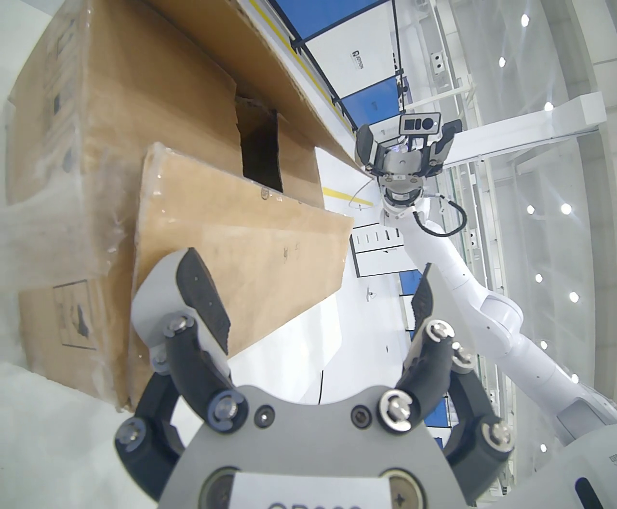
What's the camera's distance to the spot at pixel (339,84) in metres?
Answer:
Close to 3.116 meters.
depth from camera for the spot at pixel (134,372)
Give it in metres.
Answer:
I'd say 0.102 meters.
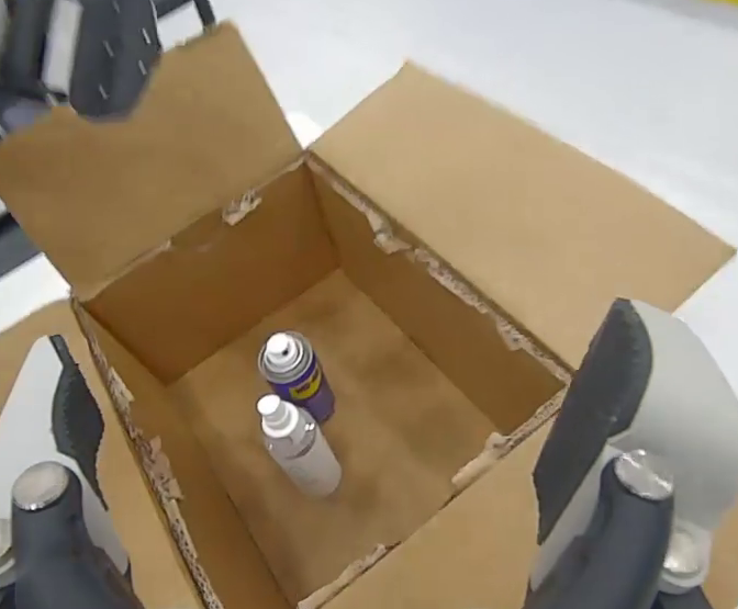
What's the camera's distance to the spot at pixel (228,503) in metres?
Answer:
Close to 0.432 meters.
depth from camera for the spot at pixel (398,101)
Give it in metres.
Answer:
I'd say 0.431 meters.
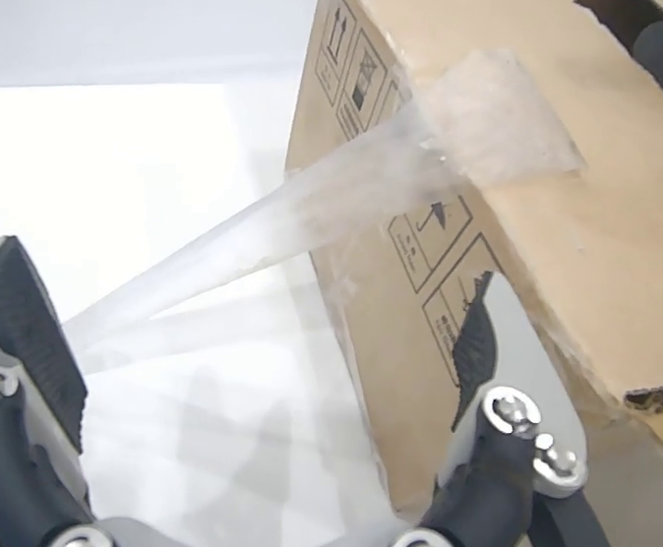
What's the camera's distance to the spot at pixel (360,515) in metres?
Answer:
Close to 0.239 meters.
depth from camera for the spot at pixel (244,502)
Give it in metres.
Answer:
I'd say 0.230 meters.
